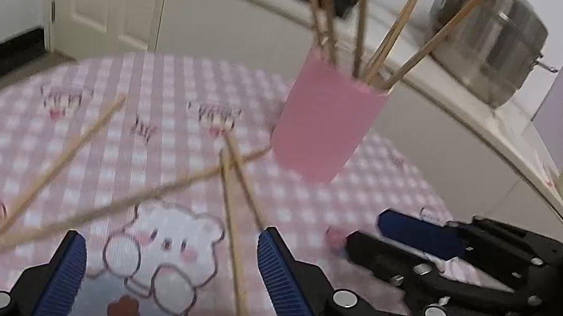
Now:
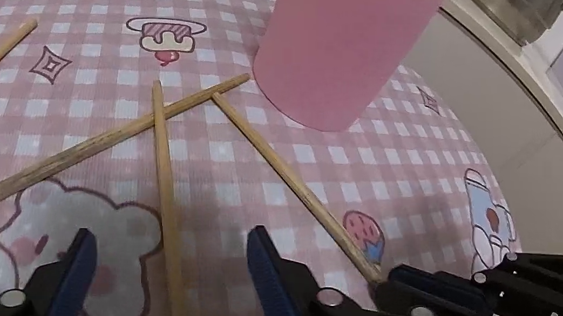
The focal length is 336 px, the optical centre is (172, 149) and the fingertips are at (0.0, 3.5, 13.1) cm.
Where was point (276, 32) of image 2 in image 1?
[287, 120]
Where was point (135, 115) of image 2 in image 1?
[202, 166]
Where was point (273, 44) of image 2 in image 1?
[285, 127]
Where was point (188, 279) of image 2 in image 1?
[239, 256]
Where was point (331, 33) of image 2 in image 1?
[319, 123]
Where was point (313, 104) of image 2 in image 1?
[309, 165]
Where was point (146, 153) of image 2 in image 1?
[211, 188]
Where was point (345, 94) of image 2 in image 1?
[328, 159]
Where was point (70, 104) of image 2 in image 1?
[161, 155]
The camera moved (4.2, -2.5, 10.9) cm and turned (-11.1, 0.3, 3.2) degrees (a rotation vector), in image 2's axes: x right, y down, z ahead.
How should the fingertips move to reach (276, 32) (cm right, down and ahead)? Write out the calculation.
In image 1: (287, 120)
Lens distortion: too large to triangulate
Depth by eye ≈ 17.3 cm
Right of the camera ≈ 5.8 cm
Down from the camera ≈ -6.6 cm
Offset = (right, down, depth) − fingertips = (5.8, -6.6, 17.3) − (0.0, 3.5, 13.1) = (5.8, -10.1, 4.2) cm
If I closed now, would that point be between the fingertips? no
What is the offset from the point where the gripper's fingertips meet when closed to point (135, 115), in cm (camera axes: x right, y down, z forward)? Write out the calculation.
In image 1: (202, 166)
Lens distortion: small
Corrected for the turn = (202, 166) rotated by (11.1, -0.3, -3.2) degrees = (200, 99)
Shift in x = 200 − 135 = 65 px
Pixels from centre = 200 − 172 = 28 px
Depth = (focal length × move right − pixels from centre × move ahead) ÷ shift = (336 × 4.2 − 28 × 10.9) ÷ 65 = (1411.2 − 305.2) ÷ 65 = 1106 ÷ 65 = 17.0 cm
Right of the camera = (x − centre x) × depth ÷ focal length = (135 − 172) × 17.0 ÷ 336 = -1.9 cm
Down from the camera = (y − centre y) × depth ÷ focal length = (115 − 149) × 17.0 ÷ 336 = -1.7 cm
Offset = (right, down, depth) − fingertips = (-1.9, -1.7, 17.0) − (0.0, 3.5, 13.1) = (-1.9, -5.2, 3.9) cm
If I closed now, would that point be between the fingertips? no
